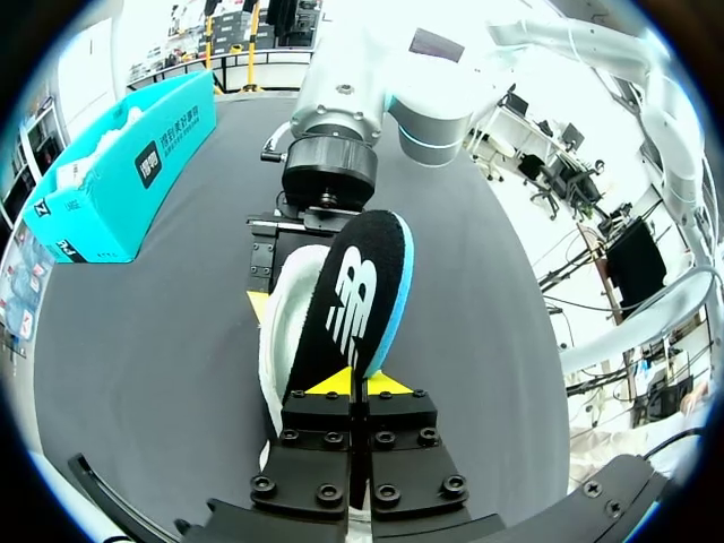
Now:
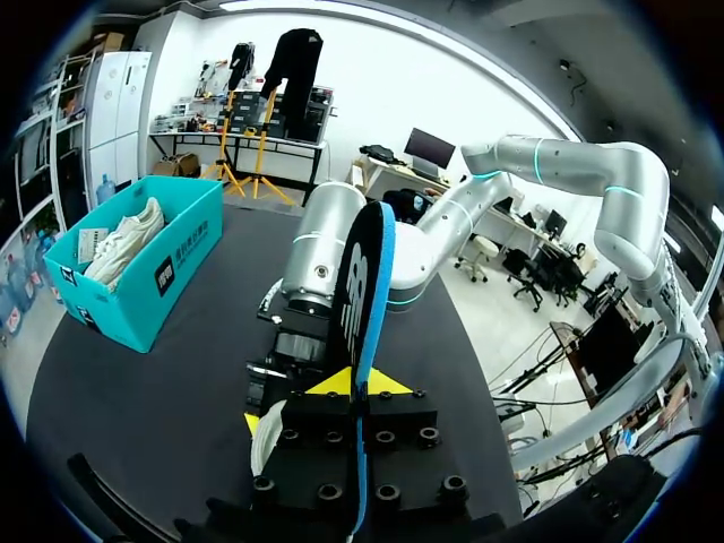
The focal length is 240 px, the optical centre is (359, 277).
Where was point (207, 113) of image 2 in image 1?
[186, 46]
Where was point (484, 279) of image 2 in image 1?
[500, 179]
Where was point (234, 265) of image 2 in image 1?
[233, 145]
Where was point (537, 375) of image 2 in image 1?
[561, 279]
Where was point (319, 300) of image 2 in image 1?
[344, 121]
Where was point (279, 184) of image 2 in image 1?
[274, 89]
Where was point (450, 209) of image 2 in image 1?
[483, 65]
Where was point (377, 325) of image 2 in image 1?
moved
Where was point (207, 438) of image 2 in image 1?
[205, 346]
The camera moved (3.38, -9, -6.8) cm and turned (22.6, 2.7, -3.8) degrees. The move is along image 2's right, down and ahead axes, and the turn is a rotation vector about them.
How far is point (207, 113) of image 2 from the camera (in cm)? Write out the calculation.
In image 1: (186, 46)
Lens distortion: too large to triangulate
Depth ≈ 202.1 cm
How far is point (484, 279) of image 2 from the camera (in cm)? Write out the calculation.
In image 1: (500, 179)
Lens distortion: too large to triangulate
Depth ≈ 257.3 cm
